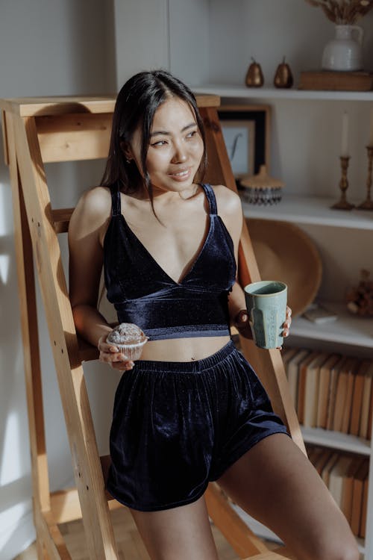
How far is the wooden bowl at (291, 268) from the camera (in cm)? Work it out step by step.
Edges: (272, 219), (298, 316)
Real size ~ 33.8 cm
Size in the image = sqrt((298 - 272)**2 + (316 - 219)**2) = 100 px
Focal length ~ 700 px
Distance = focal length * real size / size in the image = 700 * 33.8 / 100 = 236.6 cm
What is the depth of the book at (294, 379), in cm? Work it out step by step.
Edges: (306, 350), (294, 407)
Real size ~ 19.3 cm
Size in the image = sqrt((306 - 294)**2 + (407 - 350)**2) = 58 px
Distance = focal length * real size / size in the image = 700 * 19.3 / 58 = 232.9 cm
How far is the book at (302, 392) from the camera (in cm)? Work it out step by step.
Edges: (316, 353), (300, 424)
Real size ~ 24.2 cm
Size in the image = sqrt((316 - 300)**2 + (424 - 353)**2) = 73 px
Distance = focal length * real size / size in the image = 700 * 24.2 / 73 = 232.1 cm
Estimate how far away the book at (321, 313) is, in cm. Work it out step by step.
Edges: (308, 307), (336, 320)
Real size ~ 9.9 cm
Size in the image = sqrt((336 - 308)**2 + (320 - 307)**2) = 31 px
Distance = focal length * real size / size in the image = 700 * 9.9 / 31 = 223.5 cm
